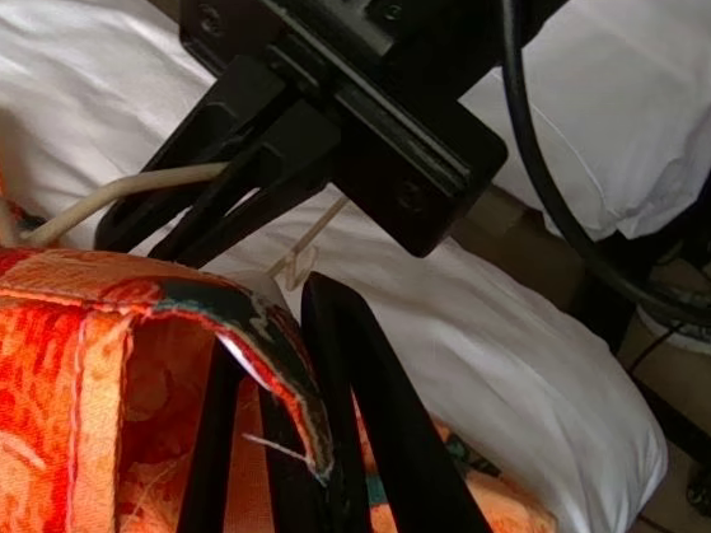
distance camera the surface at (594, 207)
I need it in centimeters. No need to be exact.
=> Around 115 cm.
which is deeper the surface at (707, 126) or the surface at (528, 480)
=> The more distant is the surface at (707, 126).
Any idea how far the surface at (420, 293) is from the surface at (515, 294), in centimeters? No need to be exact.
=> Just about 9 cm.
